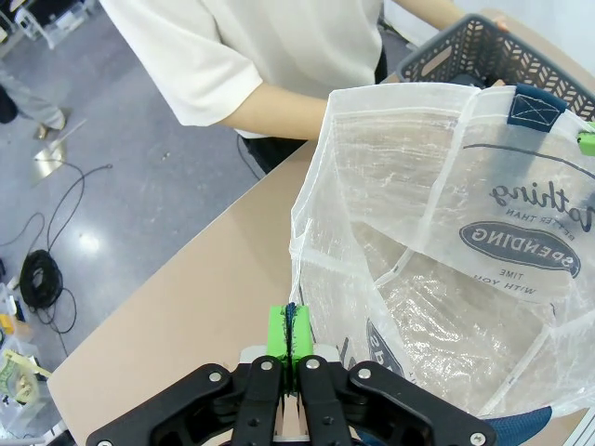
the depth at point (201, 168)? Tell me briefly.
I'd estimate 158.5 cm.
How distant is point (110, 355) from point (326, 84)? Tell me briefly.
Somewhere around 53.5 cm.
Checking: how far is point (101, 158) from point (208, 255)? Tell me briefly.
It's about 169.3 cm.
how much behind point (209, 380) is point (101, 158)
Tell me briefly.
164.7 cm.
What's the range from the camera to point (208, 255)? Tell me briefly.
The depth is 45.4 cm.
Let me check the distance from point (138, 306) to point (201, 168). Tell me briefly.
It's about 122.8 cm.
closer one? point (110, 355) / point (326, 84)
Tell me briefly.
Point (110, 355) sits closer.
